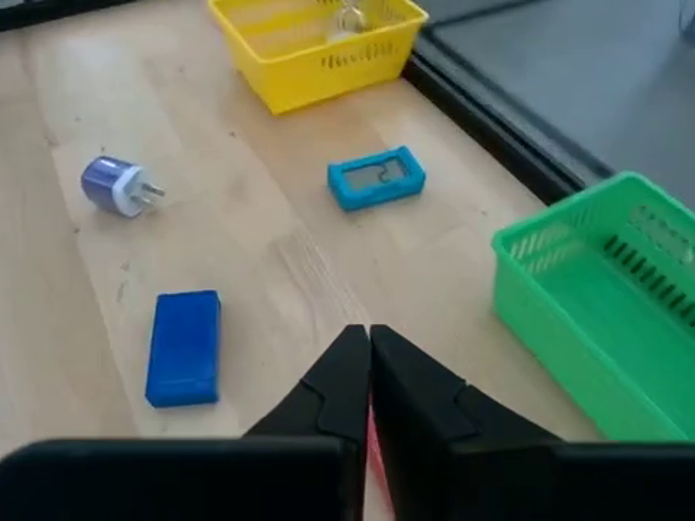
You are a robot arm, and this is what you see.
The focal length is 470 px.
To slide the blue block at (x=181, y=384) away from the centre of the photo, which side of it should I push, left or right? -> right
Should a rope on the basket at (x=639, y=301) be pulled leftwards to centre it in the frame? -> yes
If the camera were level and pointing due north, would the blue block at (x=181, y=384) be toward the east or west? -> west
